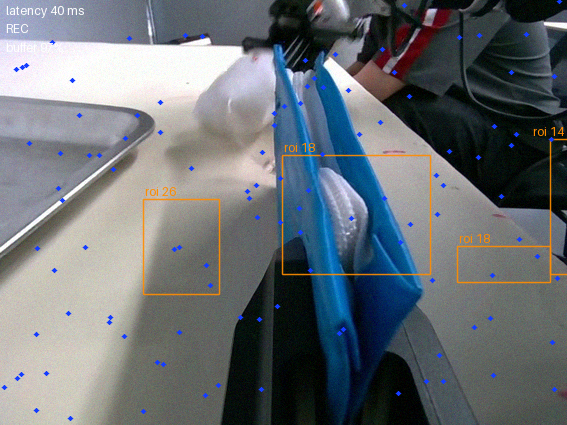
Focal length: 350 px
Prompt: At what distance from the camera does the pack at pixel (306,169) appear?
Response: 88mm

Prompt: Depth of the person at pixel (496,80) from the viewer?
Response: 837mm

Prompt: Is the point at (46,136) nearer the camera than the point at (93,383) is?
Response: No

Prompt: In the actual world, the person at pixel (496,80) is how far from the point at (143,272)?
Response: 958mm

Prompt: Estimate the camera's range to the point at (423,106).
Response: 807mm

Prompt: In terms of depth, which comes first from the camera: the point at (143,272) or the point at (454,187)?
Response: The point at (143,272)

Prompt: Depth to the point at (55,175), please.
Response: 237mm

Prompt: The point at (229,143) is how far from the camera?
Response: 282mm

